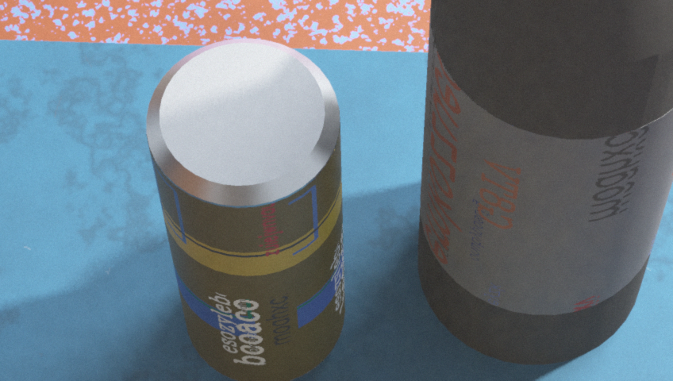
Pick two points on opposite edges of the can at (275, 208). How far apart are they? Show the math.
Real span ≈ 5.2 cm
Edge pixels: (163, 212), (342, 207)
Apparent span = √((342 − 163)² + (212 − 207)²) = 179 px
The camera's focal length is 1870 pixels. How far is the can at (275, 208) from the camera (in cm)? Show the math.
Distance = focal length × real span ÷ apparent span = 1870 × 5.2 ÷ 179 = 54.3 cm
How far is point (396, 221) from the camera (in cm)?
64.3
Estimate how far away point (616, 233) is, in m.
0.541
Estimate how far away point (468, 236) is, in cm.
55.5
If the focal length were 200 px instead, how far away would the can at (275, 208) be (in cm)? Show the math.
Distance = focal length × real span ÷ apparent span = 200 × 5.2 ÷ 179 = 5.8 cm
